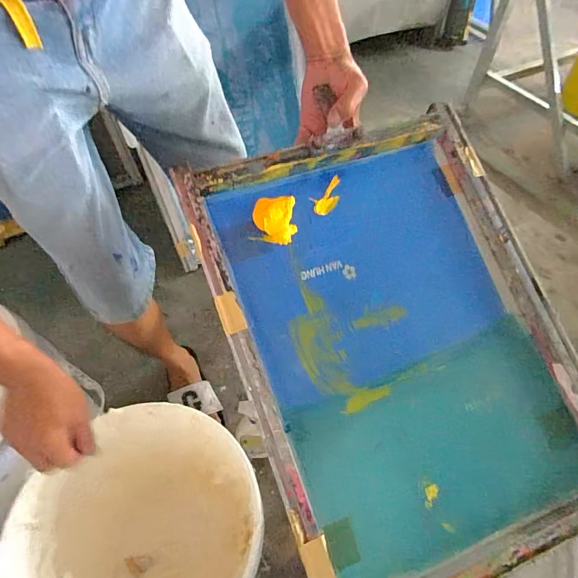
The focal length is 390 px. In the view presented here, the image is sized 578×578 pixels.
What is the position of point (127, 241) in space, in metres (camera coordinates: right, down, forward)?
(-0.228, -0.064, 0.558)

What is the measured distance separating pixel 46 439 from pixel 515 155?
5.691 feet

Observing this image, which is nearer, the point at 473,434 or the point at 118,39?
the point at 473,434

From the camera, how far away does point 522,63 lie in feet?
5.424

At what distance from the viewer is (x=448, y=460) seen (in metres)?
0.440

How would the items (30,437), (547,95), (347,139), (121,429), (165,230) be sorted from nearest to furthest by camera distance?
(30,437)
(347,139)
(121,429)
(165,230)
(547,95)

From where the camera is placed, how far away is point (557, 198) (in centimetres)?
138.8

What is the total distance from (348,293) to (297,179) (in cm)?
16.5

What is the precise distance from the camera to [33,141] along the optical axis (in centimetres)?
45.3

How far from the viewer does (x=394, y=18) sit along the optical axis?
75.06 inches

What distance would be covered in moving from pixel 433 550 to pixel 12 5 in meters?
0.713

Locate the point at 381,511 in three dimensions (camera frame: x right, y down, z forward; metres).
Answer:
(0.105, 0.252, 0.412)

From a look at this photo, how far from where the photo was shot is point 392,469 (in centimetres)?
43.4

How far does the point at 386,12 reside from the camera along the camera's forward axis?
74.51 inches

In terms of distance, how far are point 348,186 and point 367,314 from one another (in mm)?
179

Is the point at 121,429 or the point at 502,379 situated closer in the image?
the point at 502,379

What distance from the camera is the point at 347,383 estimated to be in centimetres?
46.7

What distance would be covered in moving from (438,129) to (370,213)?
161mm

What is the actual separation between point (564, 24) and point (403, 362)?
6.718ft

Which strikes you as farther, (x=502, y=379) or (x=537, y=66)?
(x=537, y=66)

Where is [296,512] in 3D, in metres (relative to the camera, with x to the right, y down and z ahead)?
(0.008, 0.235, 0.383)

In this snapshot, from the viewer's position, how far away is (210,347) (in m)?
0.994

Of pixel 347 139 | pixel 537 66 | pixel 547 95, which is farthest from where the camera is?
pixel 537 66
